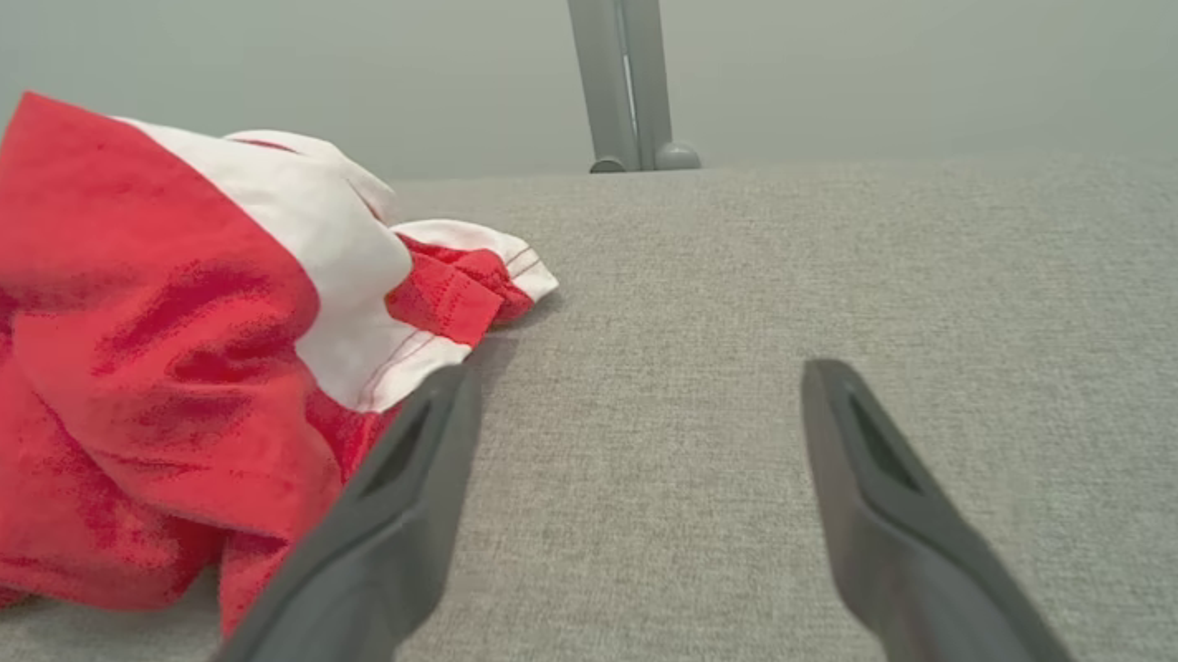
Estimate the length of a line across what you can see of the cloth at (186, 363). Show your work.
Real span ~ 12.1 cm
Opposite edges: (129, 608), (240, 135)
Apparent span = sqrt((240 - 129)**2 + (608 - 135)**2) = 486 px
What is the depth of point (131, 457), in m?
0.175
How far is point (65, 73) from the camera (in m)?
0.765
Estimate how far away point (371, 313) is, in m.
0.235
